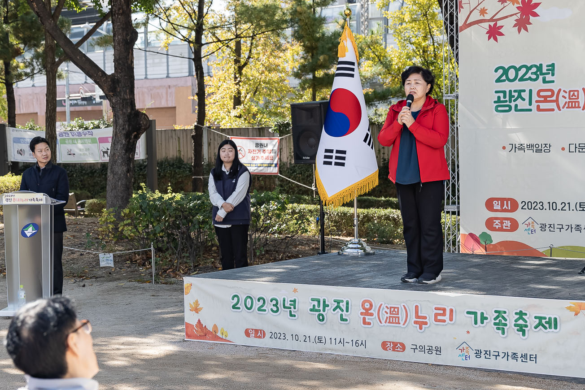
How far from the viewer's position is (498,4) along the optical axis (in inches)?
389

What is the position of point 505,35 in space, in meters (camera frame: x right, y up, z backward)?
(2.29, 1.72, -9.86)

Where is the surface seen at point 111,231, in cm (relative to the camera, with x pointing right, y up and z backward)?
(-256, -52, -1288)

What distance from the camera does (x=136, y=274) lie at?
11542mm

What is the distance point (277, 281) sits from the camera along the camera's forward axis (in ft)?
24.7

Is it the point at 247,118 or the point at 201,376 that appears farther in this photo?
the point at 247,118

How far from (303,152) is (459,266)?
243 cm

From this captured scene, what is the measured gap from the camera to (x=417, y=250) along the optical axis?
24.2 ft

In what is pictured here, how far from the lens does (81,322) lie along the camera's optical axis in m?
2.38

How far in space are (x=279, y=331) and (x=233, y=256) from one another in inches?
86.7

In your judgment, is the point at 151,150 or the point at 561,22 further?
the point at 151,150

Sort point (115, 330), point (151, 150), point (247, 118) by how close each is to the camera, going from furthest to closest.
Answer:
point (247, 118) > point (151, 150) > point (115, 330)

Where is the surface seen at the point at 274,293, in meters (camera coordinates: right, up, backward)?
(-0.15, -0.81, -7.47)

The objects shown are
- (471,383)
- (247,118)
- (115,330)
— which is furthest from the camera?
(247,118)

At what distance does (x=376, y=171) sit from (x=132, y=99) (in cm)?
505

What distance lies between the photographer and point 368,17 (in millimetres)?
32721

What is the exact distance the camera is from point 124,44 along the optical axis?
1356 centimetres

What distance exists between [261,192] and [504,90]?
4.13 m

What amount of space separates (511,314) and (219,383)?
2.12m

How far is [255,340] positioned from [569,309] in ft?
8.59

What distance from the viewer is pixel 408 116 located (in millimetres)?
7069

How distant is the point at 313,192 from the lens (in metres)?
22.0

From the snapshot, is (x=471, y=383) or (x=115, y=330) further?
(x=115, y=330)
